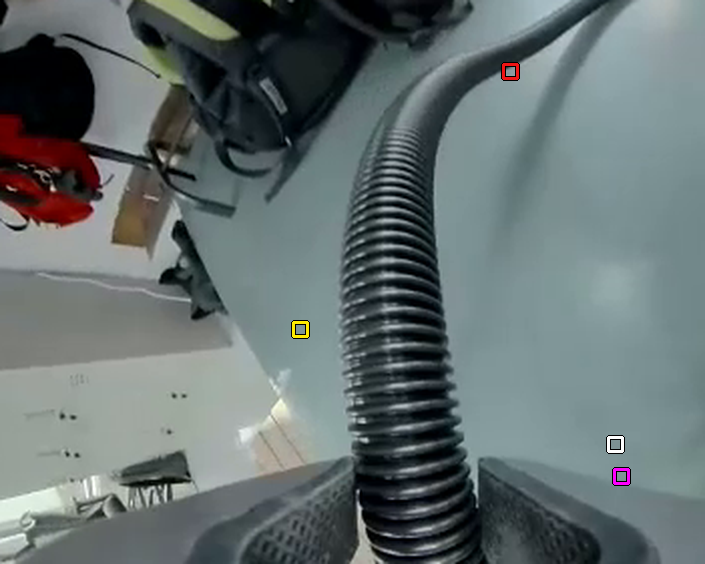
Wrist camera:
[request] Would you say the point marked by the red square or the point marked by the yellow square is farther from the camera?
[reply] The point marked by the yellow square.
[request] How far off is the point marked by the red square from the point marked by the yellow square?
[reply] Roughly 23.5 in.
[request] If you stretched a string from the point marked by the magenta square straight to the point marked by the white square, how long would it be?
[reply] Roughly 2.0 in.
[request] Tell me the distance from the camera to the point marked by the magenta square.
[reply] Roughly 9.8 in.
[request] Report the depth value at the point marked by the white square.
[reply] Roughly 10.4 in.
